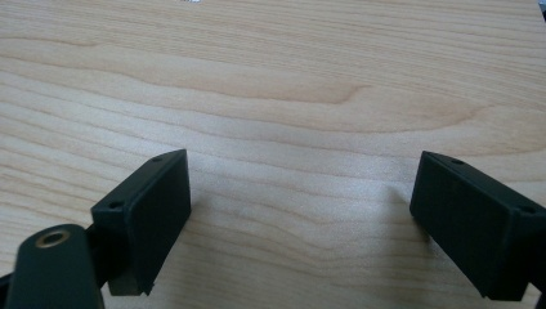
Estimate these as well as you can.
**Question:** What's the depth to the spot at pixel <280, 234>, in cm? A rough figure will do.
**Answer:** 13

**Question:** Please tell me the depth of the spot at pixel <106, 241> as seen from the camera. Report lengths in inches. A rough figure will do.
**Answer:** 3

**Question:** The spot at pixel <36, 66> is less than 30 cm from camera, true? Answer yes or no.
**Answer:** yes

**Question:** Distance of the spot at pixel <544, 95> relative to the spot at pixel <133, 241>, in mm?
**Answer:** 208

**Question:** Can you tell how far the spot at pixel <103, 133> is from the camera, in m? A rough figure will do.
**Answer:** 0.15

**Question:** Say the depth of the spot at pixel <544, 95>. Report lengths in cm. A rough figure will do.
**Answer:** 15

